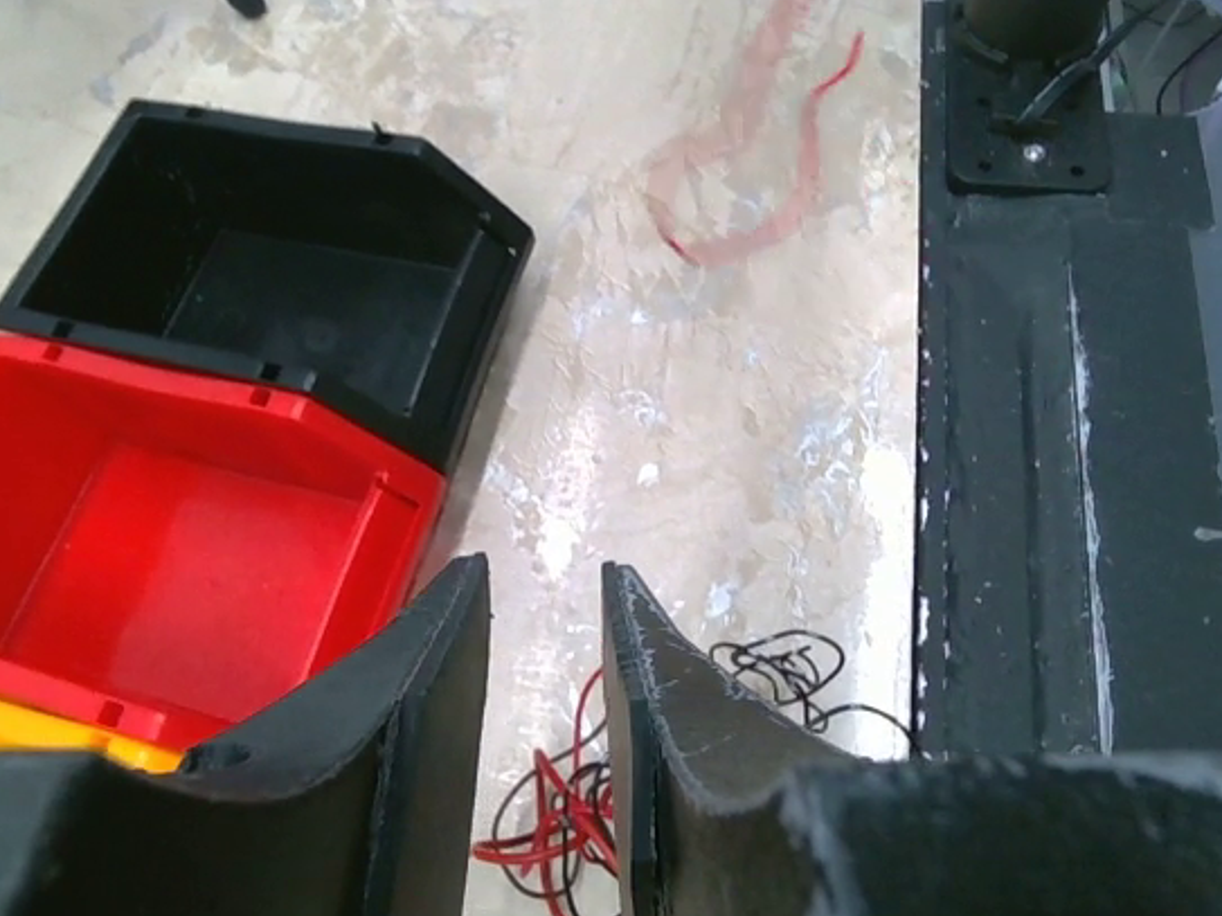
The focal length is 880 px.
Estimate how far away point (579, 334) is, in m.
0.40
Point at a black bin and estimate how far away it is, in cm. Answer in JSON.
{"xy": [334, 264], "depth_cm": 42.7}
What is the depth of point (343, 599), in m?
0.31
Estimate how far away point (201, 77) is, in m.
0.49
